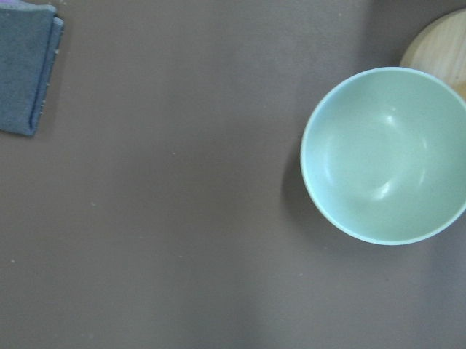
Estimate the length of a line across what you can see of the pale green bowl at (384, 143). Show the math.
Real size ≈ 13.3 cm
Edge pixels: (383, 67), (383, 243)
Size in pixels = 243 - 67 = 176 px
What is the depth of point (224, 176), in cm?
31.8
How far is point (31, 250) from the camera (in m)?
0.33
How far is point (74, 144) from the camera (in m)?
0.33
